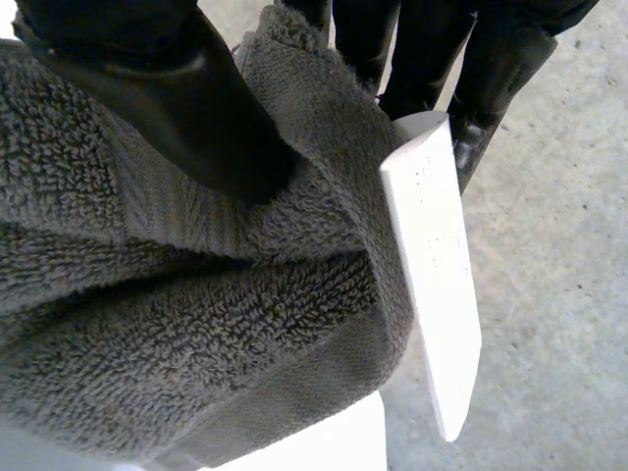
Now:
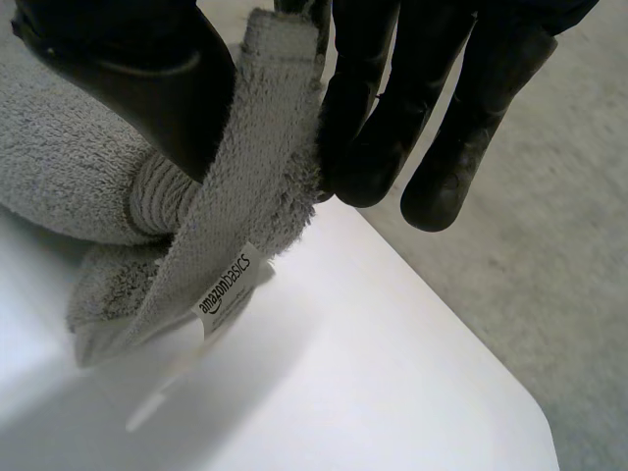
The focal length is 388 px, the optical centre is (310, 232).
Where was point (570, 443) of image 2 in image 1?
[400, 420]
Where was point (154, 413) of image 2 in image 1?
out of view
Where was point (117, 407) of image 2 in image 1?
out of view
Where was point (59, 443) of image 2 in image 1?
out of view
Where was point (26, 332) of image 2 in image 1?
out of view
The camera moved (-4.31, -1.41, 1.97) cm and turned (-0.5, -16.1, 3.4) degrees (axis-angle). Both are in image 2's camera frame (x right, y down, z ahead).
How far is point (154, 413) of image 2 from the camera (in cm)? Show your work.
Same point in image 1: out of view, so can't triangulate
Estimated depth: about 21.9 cm
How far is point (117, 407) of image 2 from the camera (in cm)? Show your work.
Same point in image 1: out of view, so can't triangulate
Estimated depth: about 20.9 cm
